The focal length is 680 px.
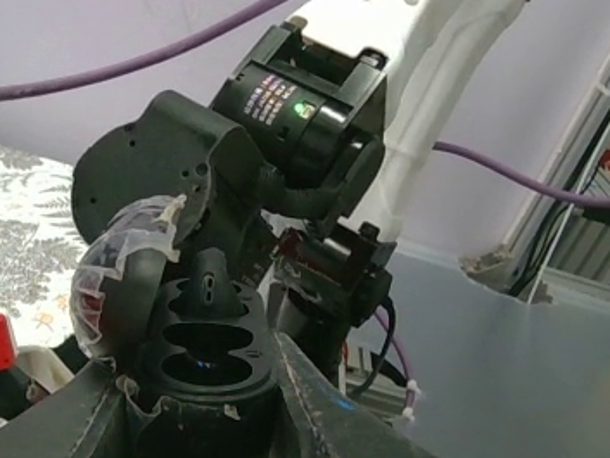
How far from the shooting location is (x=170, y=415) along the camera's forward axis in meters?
0.097

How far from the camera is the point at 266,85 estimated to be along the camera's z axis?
0.321 meters

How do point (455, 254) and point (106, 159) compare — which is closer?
point (106, 159)

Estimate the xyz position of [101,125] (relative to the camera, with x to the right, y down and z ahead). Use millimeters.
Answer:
(-244, -124, 793)

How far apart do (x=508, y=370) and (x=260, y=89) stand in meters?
0.482

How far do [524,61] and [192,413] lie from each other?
73.8cm

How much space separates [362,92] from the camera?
317mm

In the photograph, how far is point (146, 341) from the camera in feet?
0.355

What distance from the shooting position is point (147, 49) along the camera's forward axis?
0.752 m

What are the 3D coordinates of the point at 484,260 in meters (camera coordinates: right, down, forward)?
(0.214, 0.039, 0.855)

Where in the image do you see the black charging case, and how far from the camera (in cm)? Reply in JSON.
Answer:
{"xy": [204, 348], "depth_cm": 11.6}

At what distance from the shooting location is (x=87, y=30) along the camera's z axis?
0.742 m

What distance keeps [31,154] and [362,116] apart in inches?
22.37

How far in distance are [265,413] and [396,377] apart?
52.1 cm

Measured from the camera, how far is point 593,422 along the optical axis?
665 millimetres

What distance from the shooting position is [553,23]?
2.440 ft

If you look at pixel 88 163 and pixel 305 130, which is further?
pixel 305 130

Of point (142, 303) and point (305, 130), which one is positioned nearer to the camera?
point (142, 303)
